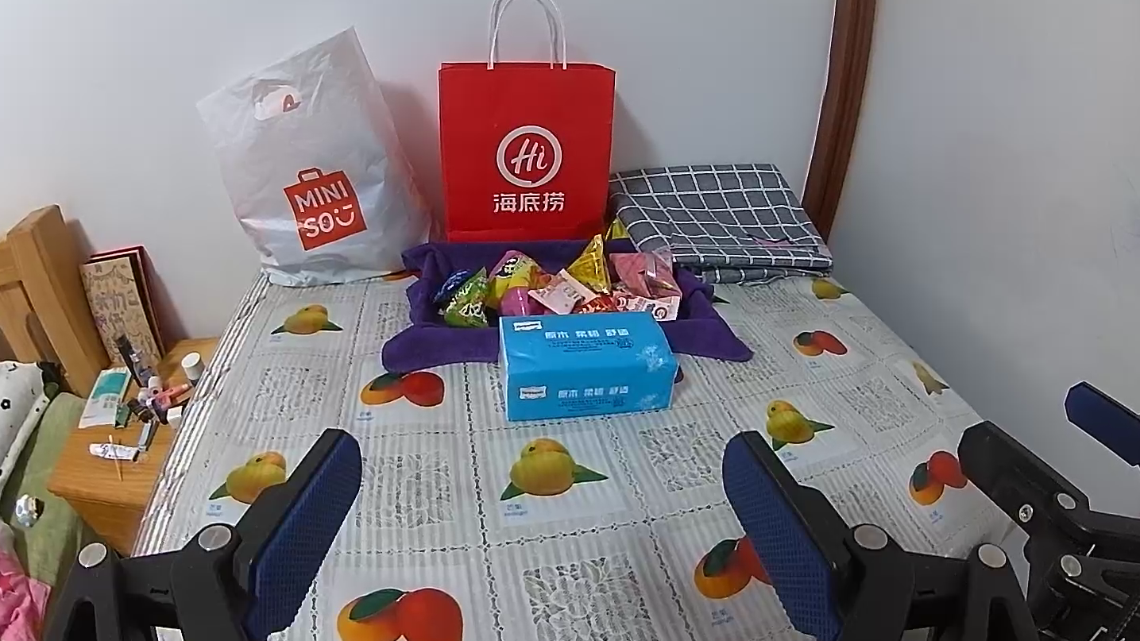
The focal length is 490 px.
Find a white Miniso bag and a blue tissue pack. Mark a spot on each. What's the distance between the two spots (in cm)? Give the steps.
White Miniso bag: pixel (318, 181), depth: about 54.6 cm
Blue tissue pack: pixel (579, 364), depth: about 41.7 cm
Difference in the image plane: about 36.7 cm
Depth difference = 54.6 - 41.7 = 12.9 cm
Straight-line distance = sqrt(difference in the image plane^2 + depth difference^2) = sqrt(36.7^2 + 12.9^2) = 38.9 cm
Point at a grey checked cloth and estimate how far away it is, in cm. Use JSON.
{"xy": [733, 225], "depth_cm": 72.2}
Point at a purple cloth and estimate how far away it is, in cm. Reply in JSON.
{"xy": [429, 343], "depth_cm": 48.3}
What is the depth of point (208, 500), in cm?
31.4
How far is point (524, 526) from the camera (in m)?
0.336
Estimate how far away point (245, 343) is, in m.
0.501
